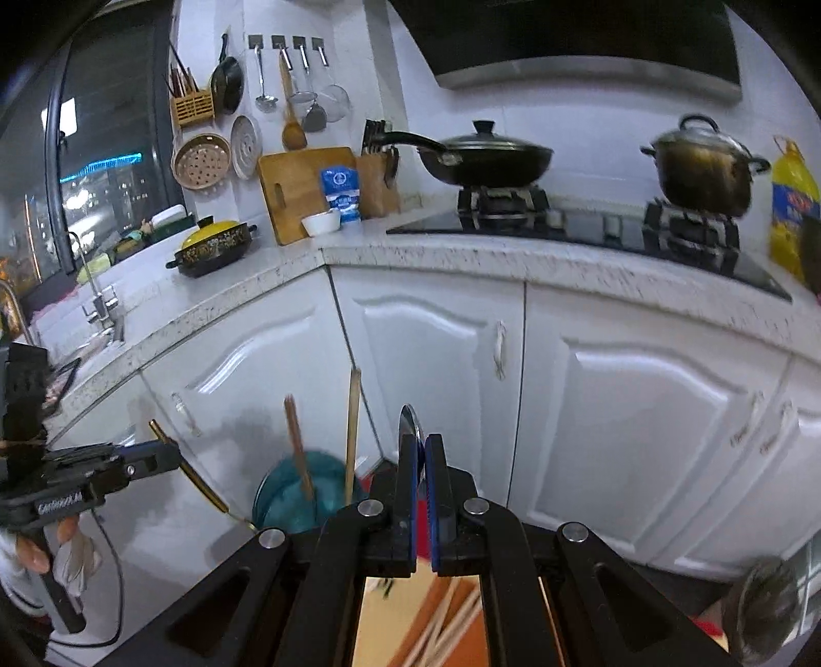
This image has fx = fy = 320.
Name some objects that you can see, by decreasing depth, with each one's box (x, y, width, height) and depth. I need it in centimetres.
1. blue salt bag: [321, 166, 40, 59], 81.4 cm
2. white bowl: [302, 209, 39, 28], 77.8 cm
3. wooden cutting board: [258, 147, 97, 98], 75.2 cm
4. wooden spoon: [279, 54, 28, 97], 74.5 cm
5. black pot with yellow lid: [166, 217, 91, 61], 69.2 cm
6. stainless steel pot: [369, 120, 184, 68], 51.0 cm
7. teal bucket: [252, 450, 115, 84], 28.7 cm

